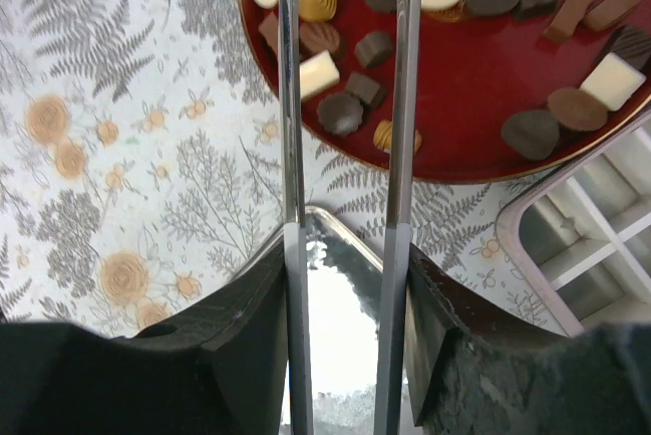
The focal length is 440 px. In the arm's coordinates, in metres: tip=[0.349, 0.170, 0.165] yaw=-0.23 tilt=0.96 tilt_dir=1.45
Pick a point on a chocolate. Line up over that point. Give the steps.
Chocolate: at (559, 32)
Spot straight below the gripper: (383, 242)
Gap right in the image ≈ 0.115 m
Gap up in the image ≈ 0.133 m
Image right, in the arm's axes = (cos(yaw), sin(yaw)) = (cos(-0.23), sin(-0.23)) = (0.974, -0.228)
Image up, in the arm's axes = (-sin(yaw), cos(yaw)) = (0.228, 0.974)
Move = gap right × image right + gap up × image up = 0.115 × (0.974, -0.228) + 0.133 × (0.228, 0.974) = (0.142, 0.103) m
New position = tip + move = (0.349, 0.170) + (0.142, 0.103) = (0.491, 0.273) m
Length of the move = √(0.142² + 0.103²) = 0.175 m
Lined up already (within 0.02 m)? 0.175 ≥ 0.02, so no
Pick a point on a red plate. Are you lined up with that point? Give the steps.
Red plate: at (494, 68)
Spot straight below the gripper: (383, 242)
Gap right in the image ≈ 0.077 m
Gap up in the image ≈ 0.118 m
Image right, in the arm's axes = (cos(yaw), sin(yaw)) = (cos(-0.23), sin(-0.23)) = (0.974, -0.228)
Image up, in the arm's axes = (-sin(yaw), cos(yaw)) = (0.228, 0.974)
Move = gap right × image right + gap up × image up = 0.077 × (0.974, -0.228) + 0.118 × (0.228, 0.974) = (0.102, 0.097) m
New position = tip + move = (0.349, 0.170) + (0.102, 0.097) = (0.451, 0.267) m
Length of the move = √(0.102² + 0.097²) = 0.141 m
Lined up (within 0.02 m)? 0.141 ≥ 0.02, so no
